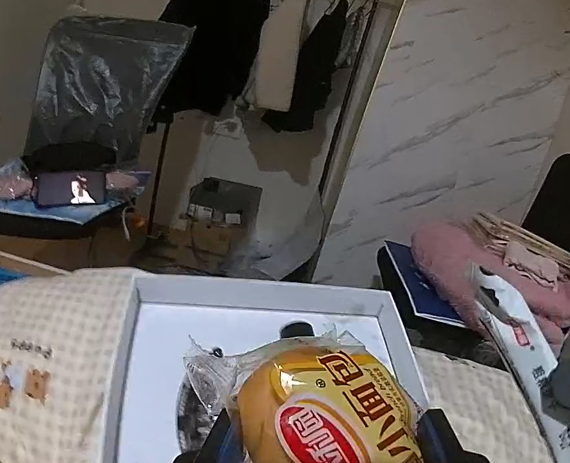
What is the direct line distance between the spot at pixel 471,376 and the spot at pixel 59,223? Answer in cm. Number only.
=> 76.6
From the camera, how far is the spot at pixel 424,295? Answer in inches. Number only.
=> 31.5
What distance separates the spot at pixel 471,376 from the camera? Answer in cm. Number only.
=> 37.1
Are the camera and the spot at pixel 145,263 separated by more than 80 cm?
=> Yep
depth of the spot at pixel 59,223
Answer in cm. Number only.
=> 71.3
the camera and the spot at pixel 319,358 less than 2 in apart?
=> Nope
